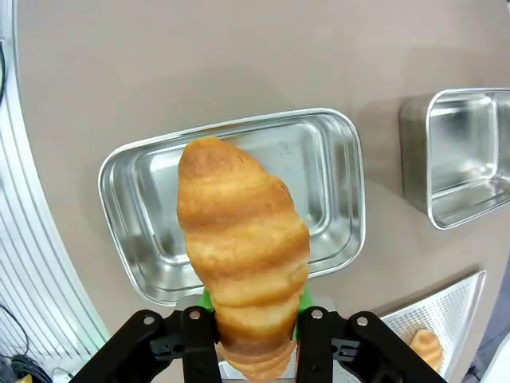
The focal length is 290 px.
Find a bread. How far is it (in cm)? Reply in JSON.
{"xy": [238, 254], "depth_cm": 10.0}
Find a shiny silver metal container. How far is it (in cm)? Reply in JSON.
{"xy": [152, 240], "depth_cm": 24.3}
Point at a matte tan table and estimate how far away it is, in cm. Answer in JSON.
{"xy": [199, 56], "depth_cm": 21.2}
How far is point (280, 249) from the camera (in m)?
0.103
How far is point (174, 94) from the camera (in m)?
0.219
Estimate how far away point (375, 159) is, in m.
0.258
